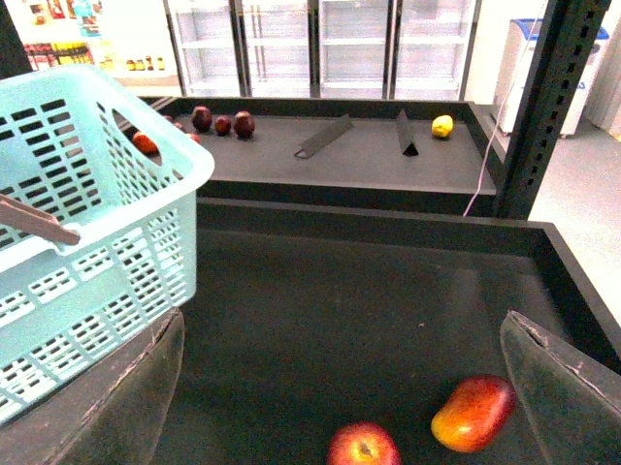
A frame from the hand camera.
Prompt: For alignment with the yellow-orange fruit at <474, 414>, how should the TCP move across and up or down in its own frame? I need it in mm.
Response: Aligning the claw with the yellow-orange fruit at <474, 414> in the tool frame takes 177 mm to the right and 322 mm down.

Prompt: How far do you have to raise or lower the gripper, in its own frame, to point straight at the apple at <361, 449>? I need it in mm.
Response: The up/down offset of the apple at <361, 449> from the tool axis, in the gripper's frame, is 323 mm down.

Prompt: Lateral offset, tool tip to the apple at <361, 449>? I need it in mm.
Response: Laterally, the apple at <361, 449> lies away from the gripper tips by 44 mm to the right.

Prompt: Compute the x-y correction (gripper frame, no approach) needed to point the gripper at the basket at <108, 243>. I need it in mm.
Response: The sideways and vertical offset from the gripper's axis to the basket at <108, 243> is 157 mm to the left and 76 mm down.

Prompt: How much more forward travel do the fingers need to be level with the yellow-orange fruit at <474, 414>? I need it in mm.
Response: The remaining forward travel before the fingers are even with the yellow-orange fruit at <474, 414> is 200 mm.

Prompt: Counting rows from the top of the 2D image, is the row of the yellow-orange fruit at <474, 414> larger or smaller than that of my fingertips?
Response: The row number is larger for the yellow-orange fruit at <474, 414>.

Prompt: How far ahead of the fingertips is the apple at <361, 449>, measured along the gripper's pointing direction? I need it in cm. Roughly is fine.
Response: In the pointing direction, the distance still to close between the jaws and the apple at <361, 449> is 16 cm.

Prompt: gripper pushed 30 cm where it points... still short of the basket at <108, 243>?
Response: no

